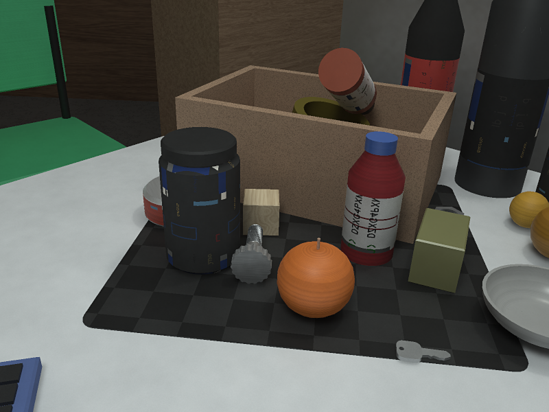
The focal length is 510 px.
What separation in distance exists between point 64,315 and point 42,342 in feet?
0.11

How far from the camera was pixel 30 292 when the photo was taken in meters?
0.47

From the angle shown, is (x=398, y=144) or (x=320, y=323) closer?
(x=320, y=323)

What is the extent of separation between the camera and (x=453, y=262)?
47.2 centimetres

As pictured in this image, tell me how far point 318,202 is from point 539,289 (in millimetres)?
240

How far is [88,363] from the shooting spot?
1.299ft

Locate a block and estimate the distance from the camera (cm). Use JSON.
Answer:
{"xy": [261, 210], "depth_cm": 55.3}

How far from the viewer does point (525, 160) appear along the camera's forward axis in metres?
0.66

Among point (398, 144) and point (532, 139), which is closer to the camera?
point (398, 144)

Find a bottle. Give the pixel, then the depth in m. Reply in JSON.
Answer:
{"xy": [348, 81], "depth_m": 0.563}

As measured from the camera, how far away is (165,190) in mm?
467

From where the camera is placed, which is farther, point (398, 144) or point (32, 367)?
point (398, 144)

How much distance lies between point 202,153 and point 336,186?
187 mm

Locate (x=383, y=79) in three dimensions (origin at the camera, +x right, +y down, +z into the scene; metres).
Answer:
(0.235, -0.272, 1.113)

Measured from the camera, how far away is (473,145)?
2.186 feet

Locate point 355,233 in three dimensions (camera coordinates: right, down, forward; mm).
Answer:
(80, 28, 514)

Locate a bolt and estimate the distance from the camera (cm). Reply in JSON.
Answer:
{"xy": [252, 258], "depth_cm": 47.6}

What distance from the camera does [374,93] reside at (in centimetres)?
63.9

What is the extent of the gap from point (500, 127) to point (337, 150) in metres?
0.23

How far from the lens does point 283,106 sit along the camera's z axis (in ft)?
2.51
